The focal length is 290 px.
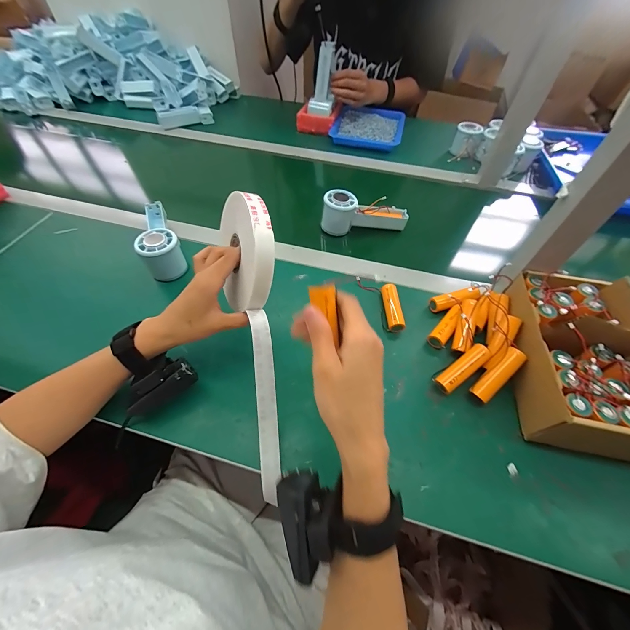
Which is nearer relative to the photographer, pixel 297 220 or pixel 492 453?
pixel 492 453

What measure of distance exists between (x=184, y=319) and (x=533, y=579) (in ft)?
2.608

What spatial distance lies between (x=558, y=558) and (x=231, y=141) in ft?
2.986

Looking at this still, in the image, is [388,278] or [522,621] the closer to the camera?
[388,278]

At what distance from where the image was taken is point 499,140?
58.8cm

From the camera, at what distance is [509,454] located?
0.310 meters

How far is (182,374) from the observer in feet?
1.004

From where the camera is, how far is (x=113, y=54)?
2.576 feet

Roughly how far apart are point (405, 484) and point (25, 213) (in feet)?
2.477

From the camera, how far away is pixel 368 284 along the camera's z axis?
445 mm

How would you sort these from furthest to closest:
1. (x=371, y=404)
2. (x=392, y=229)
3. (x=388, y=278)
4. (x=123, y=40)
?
(x=123, y=40)
(x=392, y=229)
(x=388, y=278)
(x=371, y=404)

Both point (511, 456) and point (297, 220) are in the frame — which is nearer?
point (511, 456)

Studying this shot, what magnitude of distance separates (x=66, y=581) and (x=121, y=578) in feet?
0.105

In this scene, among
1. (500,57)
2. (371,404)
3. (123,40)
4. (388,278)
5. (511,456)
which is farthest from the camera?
(500,57)

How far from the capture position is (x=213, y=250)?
32.0 cm

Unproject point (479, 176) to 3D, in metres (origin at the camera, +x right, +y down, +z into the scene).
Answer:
(0.366, -0.309, 0.637)

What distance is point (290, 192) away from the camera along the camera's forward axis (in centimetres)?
103.2

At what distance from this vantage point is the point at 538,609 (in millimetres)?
524

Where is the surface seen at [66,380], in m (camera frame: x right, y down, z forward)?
(-0.254, 0.066, 0.292)

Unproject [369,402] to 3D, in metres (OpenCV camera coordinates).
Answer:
(0.038, 0.060, 0.197)

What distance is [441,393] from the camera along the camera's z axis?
0.346 meters

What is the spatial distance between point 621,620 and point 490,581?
271 mm

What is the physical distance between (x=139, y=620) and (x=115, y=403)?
20.5cm
